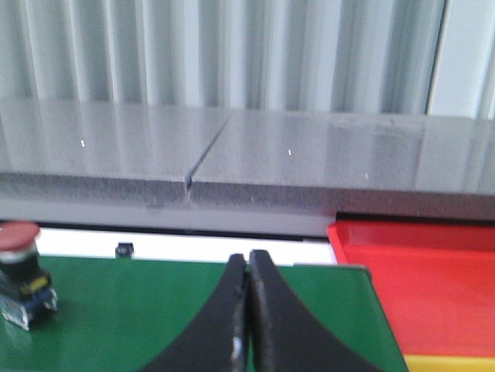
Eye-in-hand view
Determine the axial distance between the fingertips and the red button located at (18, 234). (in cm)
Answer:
About 16cm.
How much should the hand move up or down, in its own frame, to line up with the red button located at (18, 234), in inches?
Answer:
It's 3in down in the gripper's frame.
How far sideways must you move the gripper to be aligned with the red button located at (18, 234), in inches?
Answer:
Something like 7in to the left.
